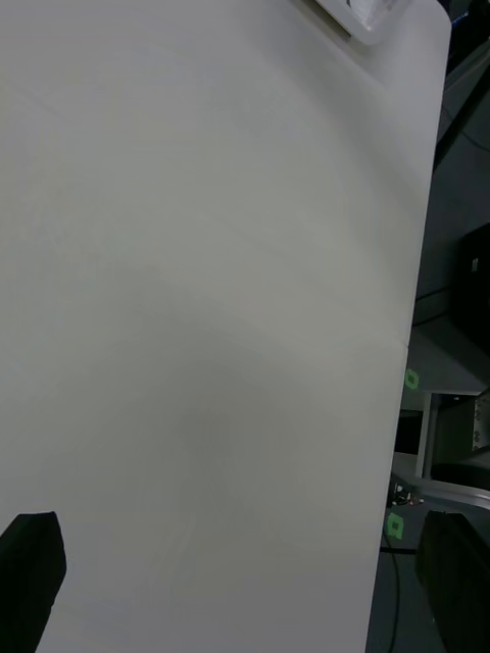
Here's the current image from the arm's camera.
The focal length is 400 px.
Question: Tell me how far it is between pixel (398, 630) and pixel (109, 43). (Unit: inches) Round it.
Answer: Straight line: 72 inches.

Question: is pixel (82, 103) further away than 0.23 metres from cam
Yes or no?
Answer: Yes.

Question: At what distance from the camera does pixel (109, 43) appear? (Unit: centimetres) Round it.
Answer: 42 centimetres.

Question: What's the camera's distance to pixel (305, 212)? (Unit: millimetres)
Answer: I'd say 489 millimetres.

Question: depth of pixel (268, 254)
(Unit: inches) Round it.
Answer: The camera is 17 inches from pixel (268, 254).

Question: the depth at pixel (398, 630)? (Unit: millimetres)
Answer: Around 1396 millimetres.

